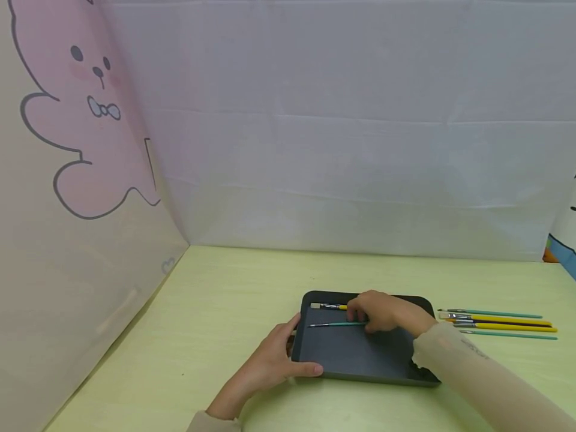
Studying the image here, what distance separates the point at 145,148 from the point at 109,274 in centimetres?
34.3

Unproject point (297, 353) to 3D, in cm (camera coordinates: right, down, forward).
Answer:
(1.8, 28.4, 53.6)

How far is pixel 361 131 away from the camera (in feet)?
1.74

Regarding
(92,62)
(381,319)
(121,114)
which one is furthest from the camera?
(121,114)

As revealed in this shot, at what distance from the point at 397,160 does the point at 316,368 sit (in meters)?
0.44

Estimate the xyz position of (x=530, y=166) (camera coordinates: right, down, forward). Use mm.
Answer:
(496, -111, 539)

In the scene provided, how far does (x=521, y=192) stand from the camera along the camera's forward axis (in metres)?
0.57

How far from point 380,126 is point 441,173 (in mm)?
172

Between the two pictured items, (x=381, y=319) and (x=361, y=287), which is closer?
(x=381, y=319)

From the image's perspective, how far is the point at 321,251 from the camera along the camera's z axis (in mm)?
740

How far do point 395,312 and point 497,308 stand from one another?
0.30 meters

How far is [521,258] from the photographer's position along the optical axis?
0.66m

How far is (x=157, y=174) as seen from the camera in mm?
754

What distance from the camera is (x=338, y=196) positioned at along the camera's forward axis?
0.62 m

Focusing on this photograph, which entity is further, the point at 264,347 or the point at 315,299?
the point at 315,299

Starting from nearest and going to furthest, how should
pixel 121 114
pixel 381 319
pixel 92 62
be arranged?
pixel 381 319, pixel 92 62, pixel 121 114

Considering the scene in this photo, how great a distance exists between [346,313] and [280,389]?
19.3cm

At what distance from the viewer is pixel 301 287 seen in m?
0.67

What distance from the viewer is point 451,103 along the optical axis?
477mm

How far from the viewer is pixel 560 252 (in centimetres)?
62.4

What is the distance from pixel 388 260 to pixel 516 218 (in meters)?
0.31

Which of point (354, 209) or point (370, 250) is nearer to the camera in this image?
point (354, 209)

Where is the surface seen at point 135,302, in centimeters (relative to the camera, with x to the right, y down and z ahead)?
(-31.4, 19.8, 62.9)
